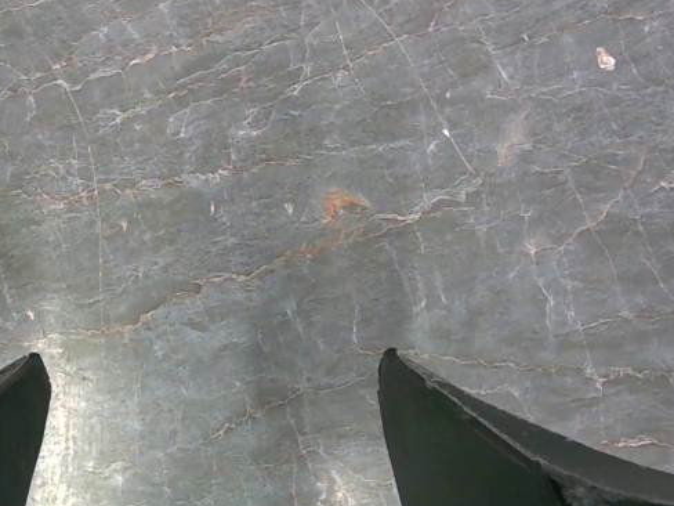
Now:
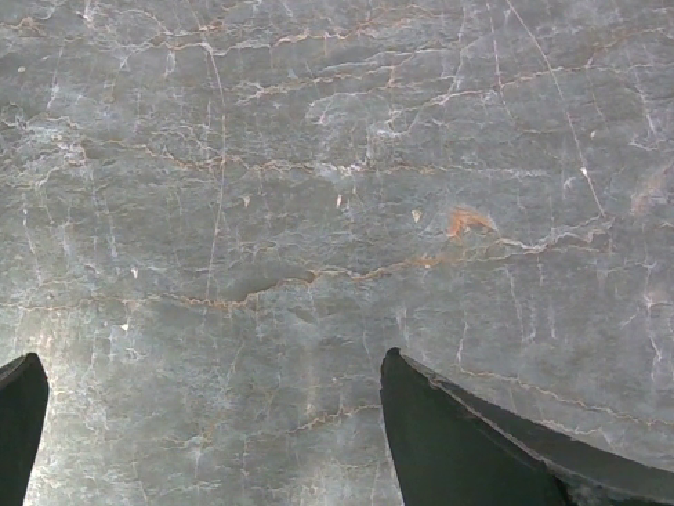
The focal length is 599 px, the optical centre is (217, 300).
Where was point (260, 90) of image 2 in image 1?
[119, 115]
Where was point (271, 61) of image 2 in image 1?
[125, 85]
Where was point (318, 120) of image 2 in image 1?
[179, 134]
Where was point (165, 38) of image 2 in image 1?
[21, 83]
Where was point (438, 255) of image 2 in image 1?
[317, 242]
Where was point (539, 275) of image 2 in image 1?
[419, 244]
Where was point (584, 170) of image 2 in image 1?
[446, 131]
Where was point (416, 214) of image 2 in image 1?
[289, 207]
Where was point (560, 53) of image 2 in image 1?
[402, 21]
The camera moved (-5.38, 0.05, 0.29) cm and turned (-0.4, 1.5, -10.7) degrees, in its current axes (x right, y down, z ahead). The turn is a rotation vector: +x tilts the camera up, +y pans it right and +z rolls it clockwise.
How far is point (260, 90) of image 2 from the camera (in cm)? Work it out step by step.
In image 1: (119, 115)
Lens distortion: small
With the camera's turn undone = (119, 115) rotated by (0.4, -1.5, 10.7) degrees = (139, 93)
Disparity in x = 139 − 260 = -121 px
Pixels from centre = 139 − 217 = -78 px
Depth = (focal length × move right − pixels from centre × move ahead) ÷ disparity = (599 × (-5.38) − (-78) × 0.29) ÷ (-121) = (-3222.62 − (-22.62)) ÷ (-121) = -3200 ÷ (-121) = 26.4 cm
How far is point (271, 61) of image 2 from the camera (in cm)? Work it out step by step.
In image 1: (125, 85)
Lens distortion: small
With the camera's turn undone = (125, 85) rotated by (0.4, -1.5, 10.7) degrees = (151, 65)
Disparity in x = 151 − 271 = -120 px
Pixels from centre = 151 − 217 = -66 px
Depth = (focal length × move right − pixels from centre × move ahead) ÷ disparity = (599 × (-5.38) − (-66) × 0.29) ÷ (-120) = (-3222.62 − (-19.14)) ÷ (-120) = -3203.48 ÷ (-120) = 26.7 cm
